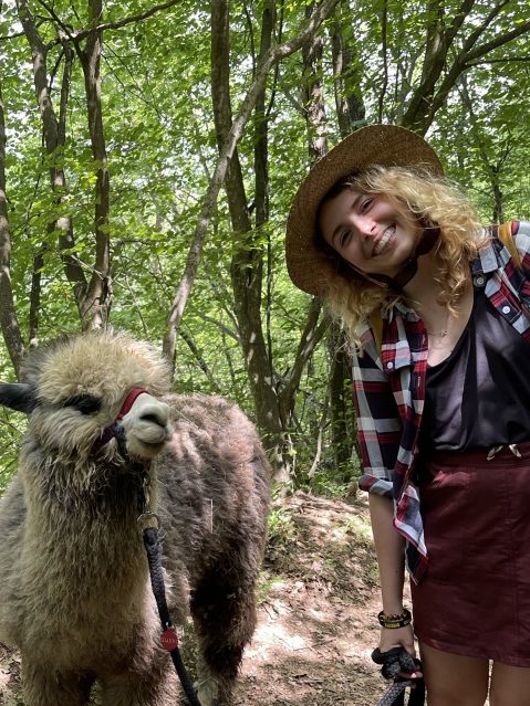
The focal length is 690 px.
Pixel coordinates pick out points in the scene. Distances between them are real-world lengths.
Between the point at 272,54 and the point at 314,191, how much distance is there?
3413 millimetres

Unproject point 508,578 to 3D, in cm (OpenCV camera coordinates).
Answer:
(72, 67, 199)

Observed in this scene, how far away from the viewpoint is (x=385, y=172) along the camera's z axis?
217 centimetres

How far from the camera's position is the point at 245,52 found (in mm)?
9233

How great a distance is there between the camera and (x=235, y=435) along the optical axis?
3.87m

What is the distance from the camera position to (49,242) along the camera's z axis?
715cm

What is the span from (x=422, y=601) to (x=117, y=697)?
1.34 m

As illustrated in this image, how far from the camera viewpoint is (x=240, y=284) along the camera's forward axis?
7.20m

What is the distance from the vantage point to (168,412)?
2.26m

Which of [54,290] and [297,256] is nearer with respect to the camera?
[297,256]

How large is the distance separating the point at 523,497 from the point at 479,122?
858 centimetres

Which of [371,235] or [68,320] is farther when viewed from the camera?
[68,320]

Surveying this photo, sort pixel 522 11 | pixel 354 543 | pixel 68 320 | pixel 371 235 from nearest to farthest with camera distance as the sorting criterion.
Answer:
pixel 371 235
pixel 354 543
pixel 522 11
pixel 68 320

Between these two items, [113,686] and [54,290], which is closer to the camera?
[113,686]

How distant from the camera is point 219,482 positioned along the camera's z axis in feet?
11.9

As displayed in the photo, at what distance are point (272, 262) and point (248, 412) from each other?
3.70 meters

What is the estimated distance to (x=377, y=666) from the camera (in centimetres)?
421

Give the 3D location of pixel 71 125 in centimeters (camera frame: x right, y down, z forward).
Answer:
(-322, -376, 1170)

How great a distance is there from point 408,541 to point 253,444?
6.23 feet

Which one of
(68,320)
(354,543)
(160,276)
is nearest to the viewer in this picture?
(354,543)

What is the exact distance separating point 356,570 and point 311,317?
2.71 meters

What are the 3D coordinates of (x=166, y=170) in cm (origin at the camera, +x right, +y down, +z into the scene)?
(-158, -290, 1124)

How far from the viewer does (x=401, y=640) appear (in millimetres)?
2241
